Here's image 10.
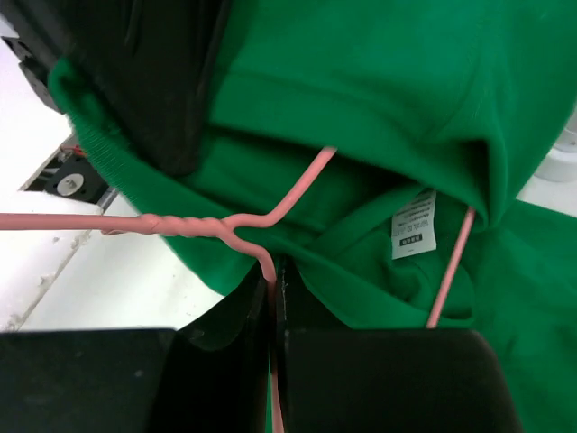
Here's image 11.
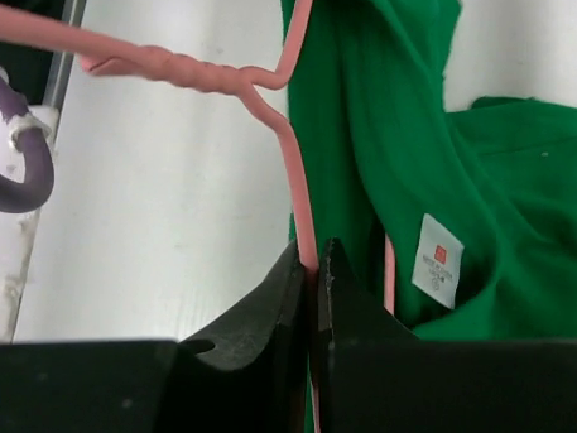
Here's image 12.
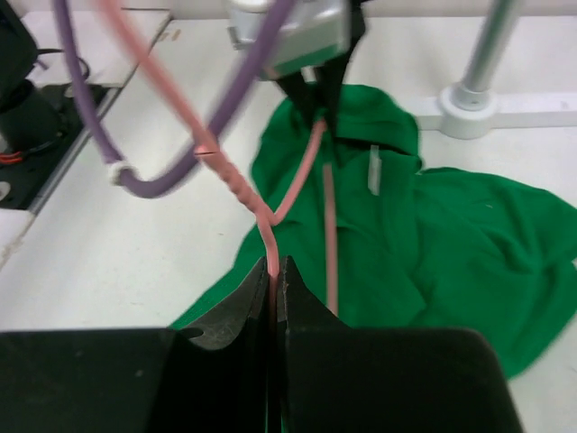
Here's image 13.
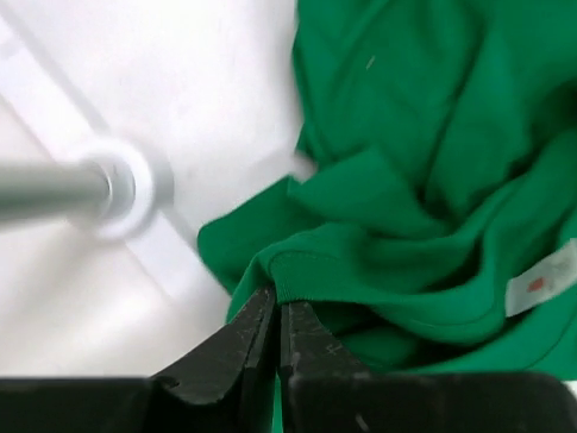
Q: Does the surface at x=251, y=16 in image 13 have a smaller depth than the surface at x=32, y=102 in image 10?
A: Yes.
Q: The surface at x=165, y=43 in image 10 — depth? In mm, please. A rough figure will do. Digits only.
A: 88
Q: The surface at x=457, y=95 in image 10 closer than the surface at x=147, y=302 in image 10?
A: Yes.
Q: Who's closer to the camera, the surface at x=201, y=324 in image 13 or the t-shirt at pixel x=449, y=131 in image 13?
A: t-shirt at pixel x=449, y=131 in image 13
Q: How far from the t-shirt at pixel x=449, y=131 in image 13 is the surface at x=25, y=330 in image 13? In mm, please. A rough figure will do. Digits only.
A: 281
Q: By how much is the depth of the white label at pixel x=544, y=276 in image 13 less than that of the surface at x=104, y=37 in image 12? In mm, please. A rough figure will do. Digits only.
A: 350
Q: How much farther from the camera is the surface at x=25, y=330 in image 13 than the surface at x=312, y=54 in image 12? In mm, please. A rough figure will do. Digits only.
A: 153
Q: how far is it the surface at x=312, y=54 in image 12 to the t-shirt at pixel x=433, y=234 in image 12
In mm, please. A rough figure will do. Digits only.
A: 158
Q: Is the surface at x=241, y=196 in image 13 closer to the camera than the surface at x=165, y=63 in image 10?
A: No.
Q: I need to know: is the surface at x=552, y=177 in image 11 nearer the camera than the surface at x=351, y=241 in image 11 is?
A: No.
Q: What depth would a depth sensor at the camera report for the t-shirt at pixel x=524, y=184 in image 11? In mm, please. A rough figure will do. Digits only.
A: 280
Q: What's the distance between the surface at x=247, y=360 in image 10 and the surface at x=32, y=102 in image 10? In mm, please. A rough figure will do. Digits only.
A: 621
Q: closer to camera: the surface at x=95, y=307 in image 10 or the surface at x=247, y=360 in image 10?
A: surface at x=247, y=360 in image 10
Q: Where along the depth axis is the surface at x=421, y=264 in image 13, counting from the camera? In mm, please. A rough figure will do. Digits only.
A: 202
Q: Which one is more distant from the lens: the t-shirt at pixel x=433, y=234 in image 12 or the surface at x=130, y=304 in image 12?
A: surface at x=130, y=304 in image 12
